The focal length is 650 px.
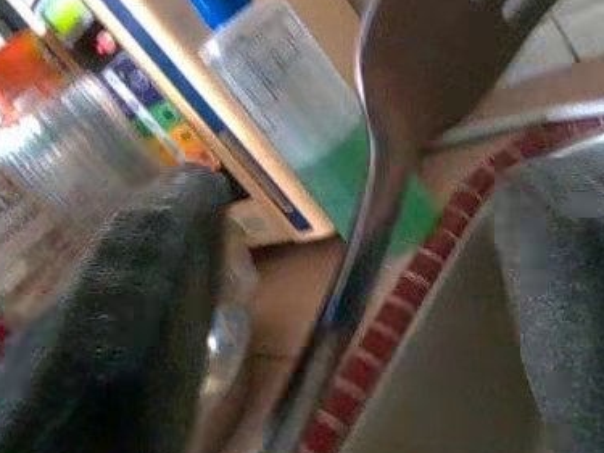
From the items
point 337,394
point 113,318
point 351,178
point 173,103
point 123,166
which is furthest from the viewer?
point 123,166

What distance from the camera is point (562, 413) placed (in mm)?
76

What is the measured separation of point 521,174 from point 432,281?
0.285 metres

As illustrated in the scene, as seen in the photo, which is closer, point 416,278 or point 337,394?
point 337,394

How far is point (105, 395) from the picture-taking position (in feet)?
0.204

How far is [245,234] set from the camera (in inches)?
19.53

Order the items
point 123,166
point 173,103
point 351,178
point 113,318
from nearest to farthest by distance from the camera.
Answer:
1. point 113,318
2. point 351,178
3. point 173,103
4. point 123,166

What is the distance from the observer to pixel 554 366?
7.8 cm

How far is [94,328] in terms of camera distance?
0.065 metres

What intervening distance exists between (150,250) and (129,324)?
11 mm

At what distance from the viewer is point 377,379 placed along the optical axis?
339mm

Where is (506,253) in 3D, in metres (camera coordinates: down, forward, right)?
(0.004, 0.092, 0.029)

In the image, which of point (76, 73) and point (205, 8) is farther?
point (76, 73)

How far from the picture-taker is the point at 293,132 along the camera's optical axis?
363mm

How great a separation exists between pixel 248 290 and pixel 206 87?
16.9cm

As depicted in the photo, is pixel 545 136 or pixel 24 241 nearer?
pixel 545 136

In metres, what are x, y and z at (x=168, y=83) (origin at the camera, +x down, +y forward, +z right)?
(-0.092, 0.409, -0.086)

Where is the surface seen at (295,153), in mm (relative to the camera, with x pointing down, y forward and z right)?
(-42, 371, -4)

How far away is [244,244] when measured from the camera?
0.504 m

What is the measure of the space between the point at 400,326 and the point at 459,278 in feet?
0.172

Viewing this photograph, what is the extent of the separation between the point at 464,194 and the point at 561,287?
0.342m

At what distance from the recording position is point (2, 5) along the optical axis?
51.0cm

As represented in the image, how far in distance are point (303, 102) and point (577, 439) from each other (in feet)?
0.976
